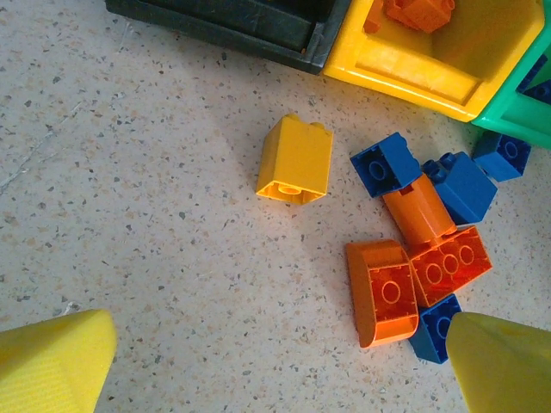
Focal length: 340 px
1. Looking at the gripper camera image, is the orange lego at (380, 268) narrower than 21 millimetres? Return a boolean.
false
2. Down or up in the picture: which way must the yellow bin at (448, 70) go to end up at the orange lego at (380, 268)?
down
